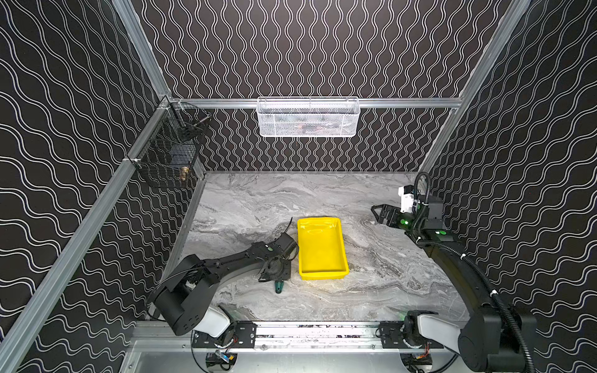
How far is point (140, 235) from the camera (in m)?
0.80
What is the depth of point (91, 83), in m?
0.60
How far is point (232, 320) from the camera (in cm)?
65.6
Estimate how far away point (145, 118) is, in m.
0.83
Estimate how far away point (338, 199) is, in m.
1.12
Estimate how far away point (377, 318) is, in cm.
79.9
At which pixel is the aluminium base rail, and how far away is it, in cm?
(269, 336), 76.7 cm
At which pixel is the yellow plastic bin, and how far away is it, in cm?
(321, 250), 93.5 cm
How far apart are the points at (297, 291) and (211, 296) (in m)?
0.46
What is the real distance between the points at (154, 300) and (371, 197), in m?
0.95
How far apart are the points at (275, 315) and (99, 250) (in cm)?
55.6
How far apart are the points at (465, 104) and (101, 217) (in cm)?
130.3
